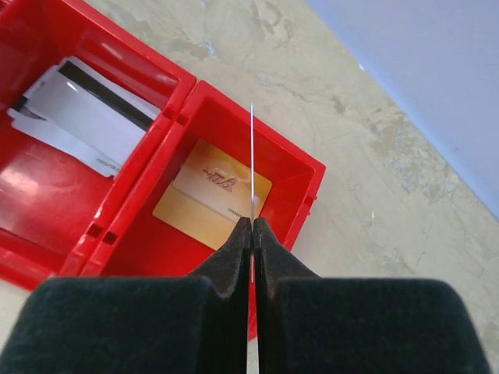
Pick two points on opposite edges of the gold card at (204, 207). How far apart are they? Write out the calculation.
Real size ~ 8.2 cm
Edge pixels: (188, 234), (235, 160)
Size in the image = sqrt((235 - 188)**2 + (234 - 160)**2) = 88 px
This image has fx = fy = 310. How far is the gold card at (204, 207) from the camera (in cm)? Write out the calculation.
Distance = focal length * real size / size in the image = 310 * 8.2 / 88 = 28.9 cm
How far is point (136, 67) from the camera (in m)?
0.22
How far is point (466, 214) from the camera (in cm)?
42.0
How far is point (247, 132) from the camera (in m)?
0.24
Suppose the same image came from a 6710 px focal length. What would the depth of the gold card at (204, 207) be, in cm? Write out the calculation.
Distance = focal length * real size / size in the image = 6710 * 8.2 / 88 = 625.2 cm
